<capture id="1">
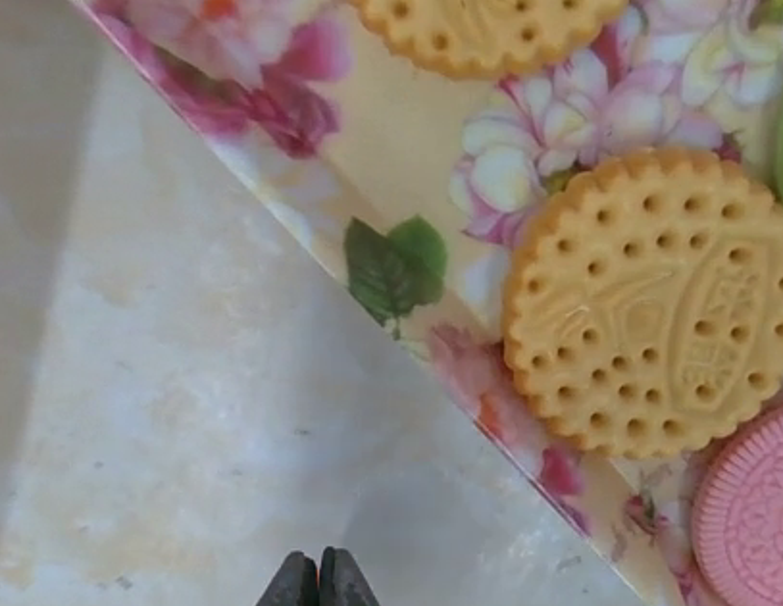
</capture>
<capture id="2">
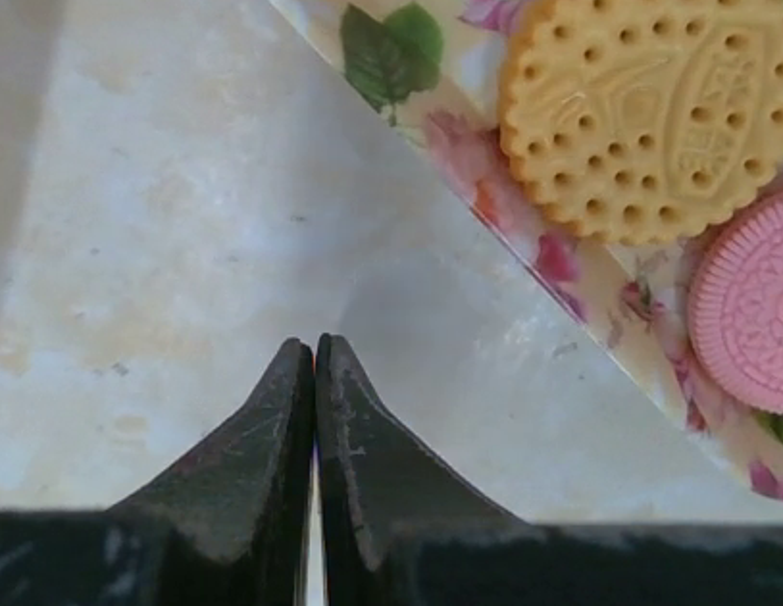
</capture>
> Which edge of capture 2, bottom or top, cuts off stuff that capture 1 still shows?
Top
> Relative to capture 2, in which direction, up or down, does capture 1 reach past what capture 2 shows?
Up
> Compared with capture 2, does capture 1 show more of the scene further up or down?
Up
